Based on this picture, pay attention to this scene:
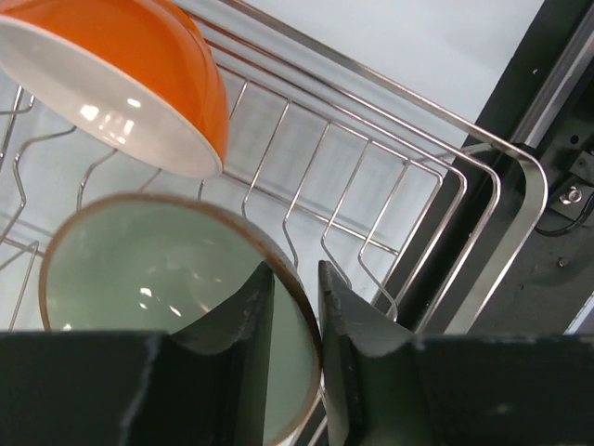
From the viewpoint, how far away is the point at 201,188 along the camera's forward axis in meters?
0.266

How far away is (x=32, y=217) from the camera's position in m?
0.271

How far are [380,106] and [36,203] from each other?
0.264 m

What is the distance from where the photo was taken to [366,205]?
0.277 m

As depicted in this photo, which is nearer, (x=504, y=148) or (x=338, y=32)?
(x=504, y=148)

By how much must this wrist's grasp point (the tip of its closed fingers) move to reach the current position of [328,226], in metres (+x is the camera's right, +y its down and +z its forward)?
(0.023, -0.017, 0.127)

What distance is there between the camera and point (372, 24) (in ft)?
0.811

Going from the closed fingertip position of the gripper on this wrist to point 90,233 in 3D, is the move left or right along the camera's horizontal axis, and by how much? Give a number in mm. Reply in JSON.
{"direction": "left", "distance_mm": 81}

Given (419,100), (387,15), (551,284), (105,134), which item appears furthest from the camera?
(551,284)

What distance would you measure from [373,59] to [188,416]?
0.854 feet

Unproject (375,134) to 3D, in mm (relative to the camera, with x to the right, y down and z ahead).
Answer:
(55, -67, 265)

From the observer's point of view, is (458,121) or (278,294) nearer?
(278,294)

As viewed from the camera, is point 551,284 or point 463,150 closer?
point 463,150

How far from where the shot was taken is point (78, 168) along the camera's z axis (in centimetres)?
26.3

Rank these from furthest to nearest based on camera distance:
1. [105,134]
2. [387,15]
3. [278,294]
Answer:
[387,15] → [105,134] → [278,294]

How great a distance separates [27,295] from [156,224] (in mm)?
219

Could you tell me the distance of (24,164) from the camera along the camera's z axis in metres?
0.262

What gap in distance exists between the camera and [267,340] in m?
0.094

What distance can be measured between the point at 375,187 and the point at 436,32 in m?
0.115

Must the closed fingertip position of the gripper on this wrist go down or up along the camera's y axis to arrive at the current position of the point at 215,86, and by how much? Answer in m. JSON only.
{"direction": "up", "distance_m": 0.081}

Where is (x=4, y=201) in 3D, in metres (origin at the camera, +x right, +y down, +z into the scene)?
(-0.221, -0.018, 0.268)

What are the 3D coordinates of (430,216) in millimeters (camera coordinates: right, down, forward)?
(102, -8, 284)

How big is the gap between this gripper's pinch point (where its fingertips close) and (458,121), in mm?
103

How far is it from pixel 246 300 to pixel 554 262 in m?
0.291

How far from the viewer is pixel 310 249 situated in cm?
28.3

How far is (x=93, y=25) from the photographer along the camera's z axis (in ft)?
0.430

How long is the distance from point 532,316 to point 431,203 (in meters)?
0.133
